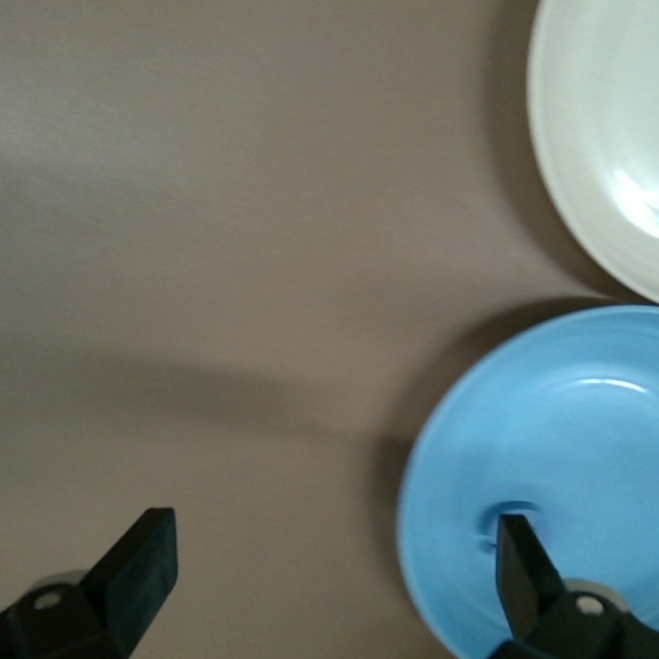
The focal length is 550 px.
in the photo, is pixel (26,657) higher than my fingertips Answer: no
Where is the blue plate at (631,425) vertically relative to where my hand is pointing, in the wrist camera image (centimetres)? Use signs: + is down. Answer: -0.7
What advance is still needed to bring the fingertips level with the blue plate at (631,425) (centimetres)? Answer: 10.4
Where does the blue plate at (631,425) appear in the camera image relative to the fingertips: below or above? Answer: above
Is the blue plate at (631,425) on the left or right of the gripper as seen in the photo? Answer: right
